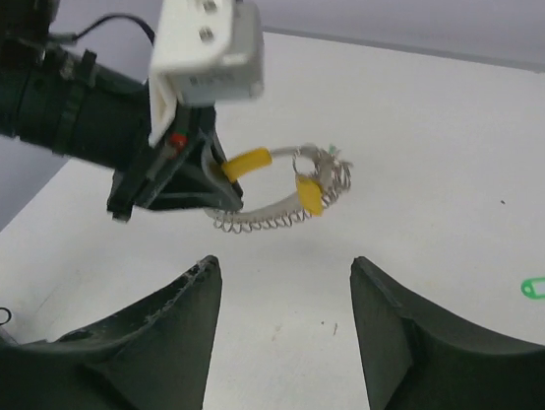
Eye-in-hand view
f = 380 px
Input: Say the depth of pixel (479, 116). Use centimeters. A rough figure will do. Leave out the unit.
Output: 53
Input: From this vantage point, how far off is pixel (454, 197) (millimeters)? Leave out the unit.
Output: 473
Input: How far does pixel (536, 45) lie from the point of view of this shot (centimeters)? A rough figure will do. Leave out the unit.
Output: 54
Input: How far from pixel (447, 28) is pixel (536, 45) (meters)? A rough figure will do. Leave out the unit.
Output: 0.13
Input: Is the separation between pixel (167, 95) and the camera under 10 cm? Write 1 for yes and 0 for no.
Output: 0
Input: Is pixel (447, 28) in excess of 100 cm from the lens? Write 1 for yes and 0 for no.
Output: 0
